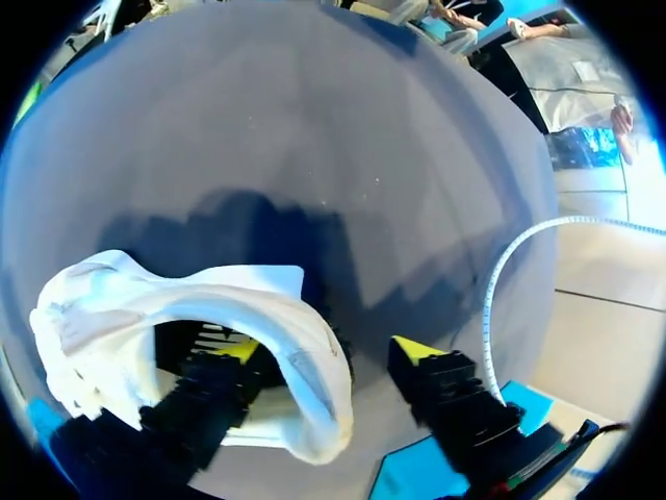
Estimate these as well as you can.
From the viewpoint of this photo, point (x=464, y=291) is 22 centimetres away.
Straight-line distance, point (x=337, y=206) to point (x=464, y=291): 18 centimetres.
Straight-line distance, point (x=407, y=239) to point (x=304, y=176): 11 centimetres.
From the viewpoint of this photo, point (x=407, y=239) is 19 centimetres away.
